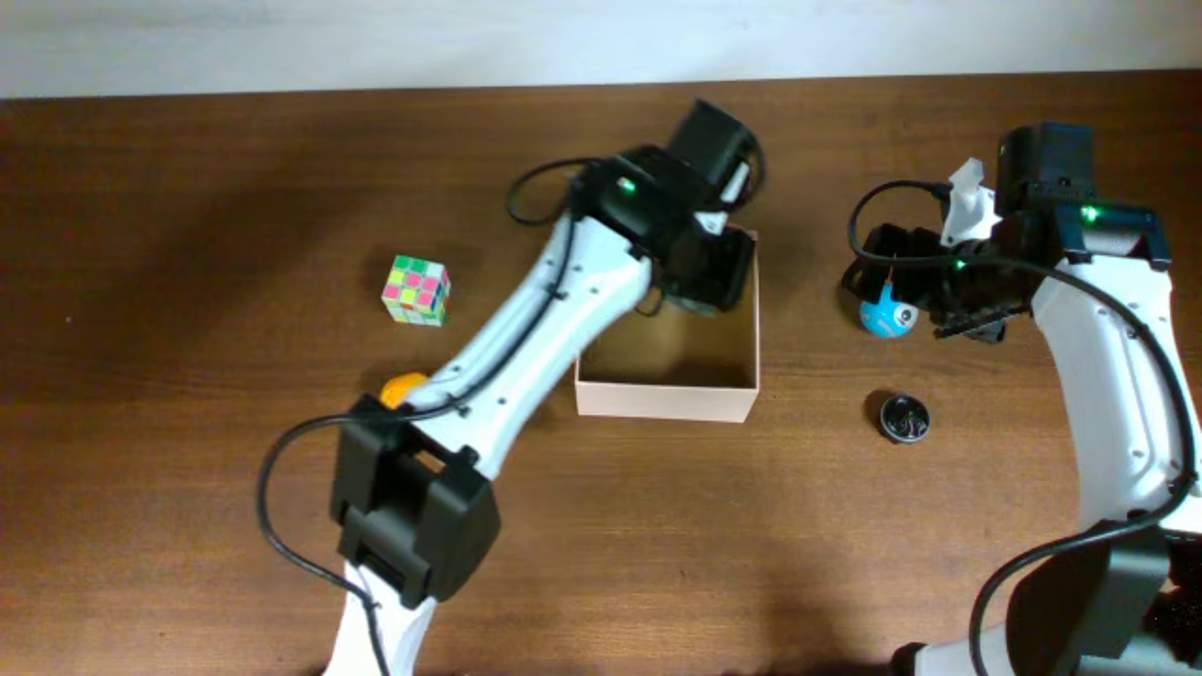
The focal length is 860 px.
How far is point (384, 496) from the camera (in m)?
0.524
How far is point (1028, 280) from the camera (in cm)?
56.8
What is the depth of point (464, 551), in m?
0.508
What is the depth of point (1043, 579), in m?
0.474
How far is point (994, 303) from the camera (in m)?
0.673
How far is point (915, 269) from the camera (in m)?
0.707
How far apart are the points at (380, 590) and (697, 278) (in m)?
0.354
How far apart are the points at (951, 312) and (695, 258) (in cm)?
22.2
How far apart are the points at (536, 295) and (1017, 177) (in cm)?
37.5
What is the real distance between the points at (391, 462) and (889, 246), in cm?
44.7
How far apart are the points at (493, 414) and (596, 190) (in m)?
0.167
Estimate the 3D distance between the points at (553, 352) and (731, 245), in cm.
26.5
